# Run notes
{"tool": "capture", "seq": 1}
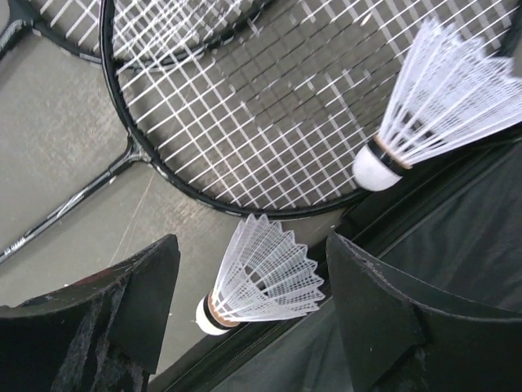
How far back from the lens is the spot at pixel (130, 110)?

The depth is 19.5 centimeters.

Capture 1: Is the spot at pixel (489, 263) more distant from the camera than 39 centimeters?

No

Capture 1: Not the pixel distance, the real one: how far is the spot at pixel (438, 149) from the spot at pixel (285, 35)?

That's roughly 10.1 centimeters.

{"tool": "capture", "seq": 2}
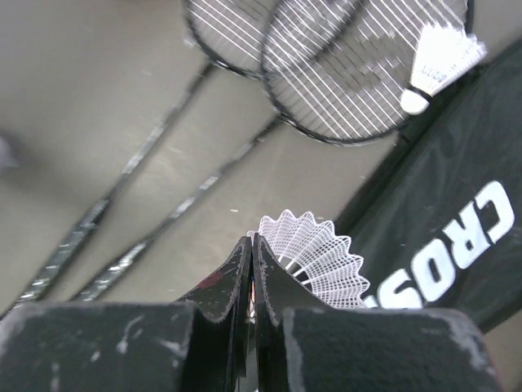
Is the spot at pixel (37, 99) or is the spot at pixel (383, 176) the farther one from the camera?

That's the spot at pixel (37, 99).

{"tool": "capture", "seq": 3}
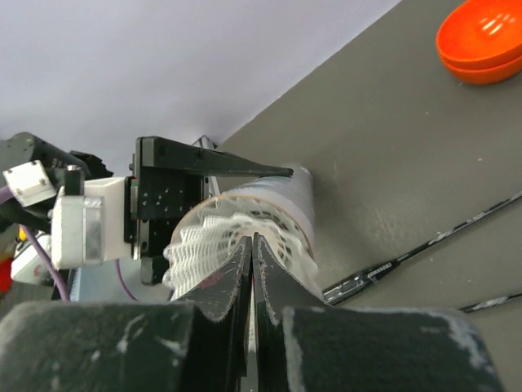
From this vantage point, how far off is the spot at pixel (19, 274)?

Its depth is about 200.8 centimeters.

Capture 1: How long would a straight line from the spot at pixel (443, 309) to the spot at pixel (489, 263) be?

It's about 13.3 centimeters.

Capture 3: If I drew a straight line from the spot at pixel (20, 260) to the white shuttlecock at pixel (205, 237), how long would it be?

Somewhere around 243.4 centimeters.

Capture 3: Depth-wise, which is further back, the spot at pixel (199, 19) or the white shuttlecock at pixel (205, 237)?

The spot at pixel (199, 19) lies farther out.

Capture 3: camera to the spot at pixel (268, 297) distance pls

Somewhere near 8.0 centimeters.

